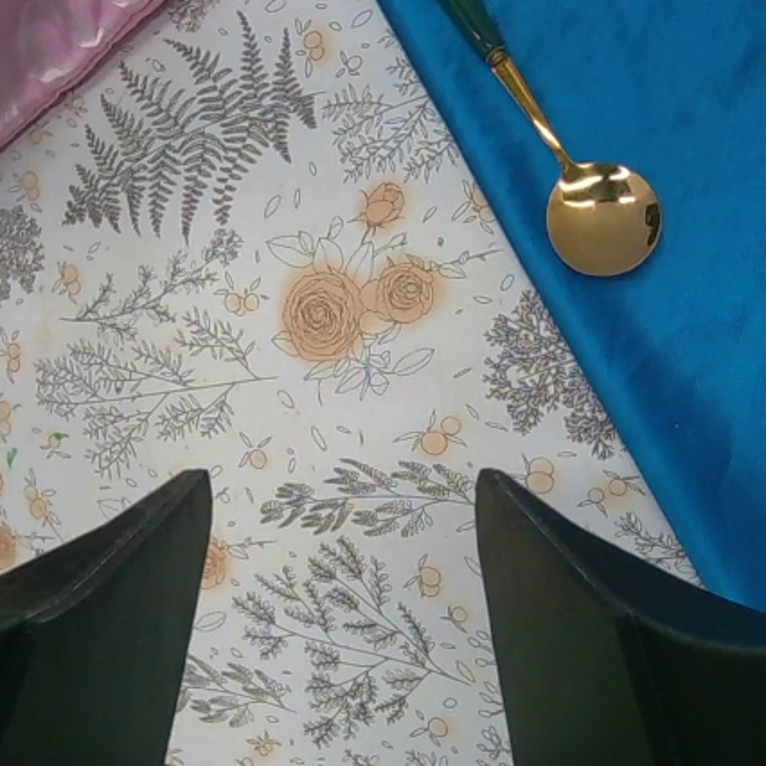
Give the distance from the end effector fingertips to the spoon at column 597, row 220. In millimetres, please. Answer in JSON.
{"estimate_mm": 170}
